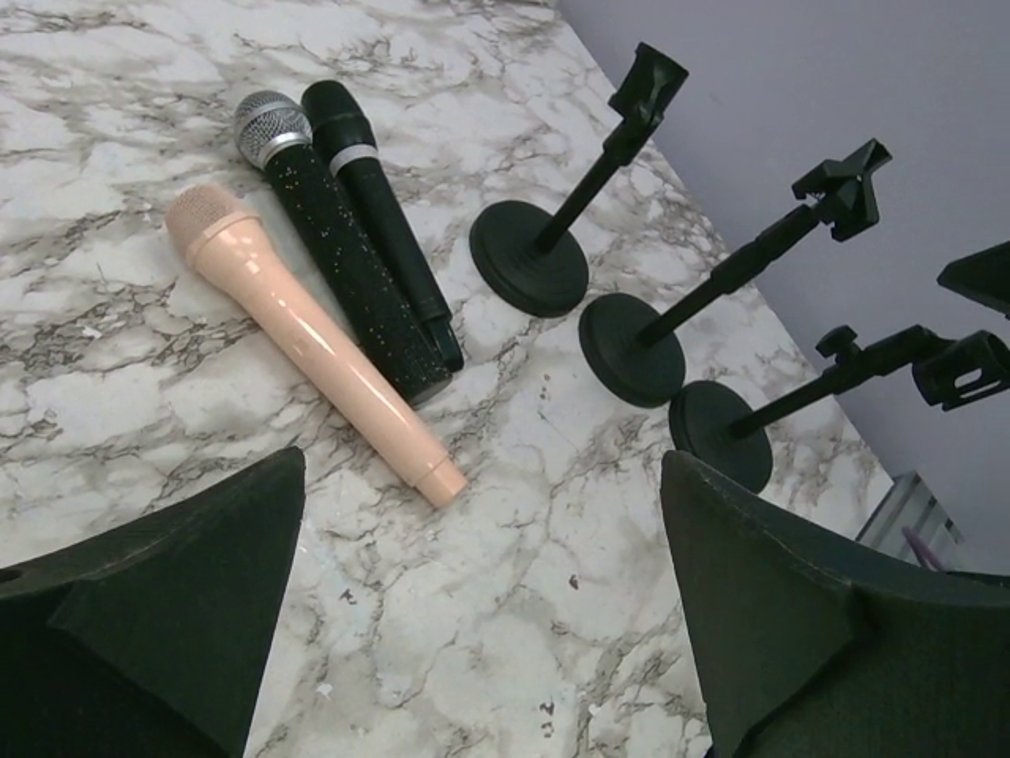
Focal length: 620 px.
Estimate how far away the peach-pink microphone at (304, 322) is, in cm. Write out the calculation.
Actual size ≈ 23.0 cm
Endpoints: (179, 196), (464, 482)
Apparent size = √((464 − 179)² + (482 − 196)²) = 404 px
Distance from the camera = focal length × actual size ÷ apparent size = 620 × 23.0 ÷ 404 = 35.3 cm
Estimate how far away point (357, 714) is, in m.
0.309
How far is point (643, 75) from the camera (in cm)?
41.0
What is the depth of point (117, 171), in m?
0.376
